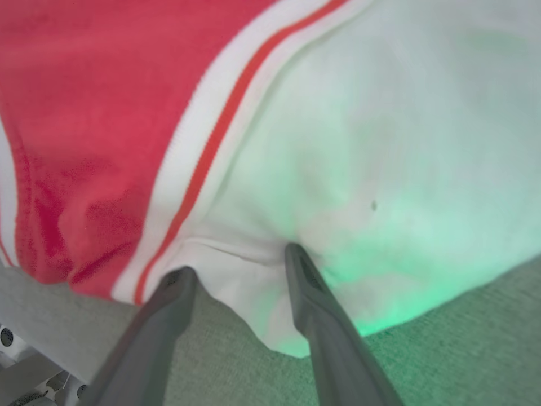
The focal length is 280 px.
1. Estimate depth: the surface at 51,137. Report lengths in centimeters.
Estimated at 10 cm.
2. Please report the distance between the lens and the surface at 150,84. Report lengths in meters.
It's roughly 0.09 m from the lens.
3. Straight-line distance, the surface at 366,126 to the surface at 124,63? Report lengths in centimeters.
Roughly 9 cm in a straight line.
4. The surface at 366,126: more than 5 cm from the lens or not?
Yes.
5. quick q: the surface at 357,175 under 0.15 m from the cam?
Yes.
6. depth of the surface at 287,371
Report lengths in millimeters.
I'd say 99 mm.
